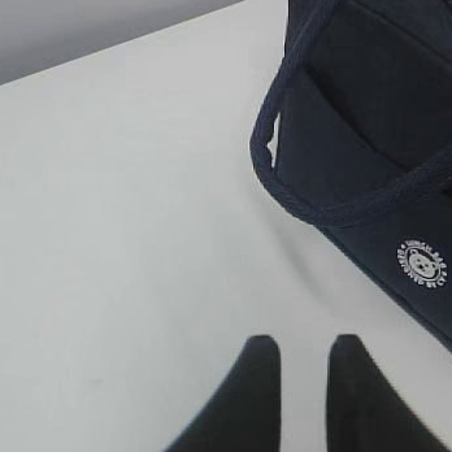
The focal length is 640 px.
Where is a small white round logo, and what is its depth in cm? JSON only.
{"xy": [426, 265], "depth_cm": 38.0}
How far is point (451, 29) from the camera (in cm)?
30.9
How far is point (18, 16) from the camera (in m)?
0.557
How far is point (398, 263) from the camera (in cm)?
39.9
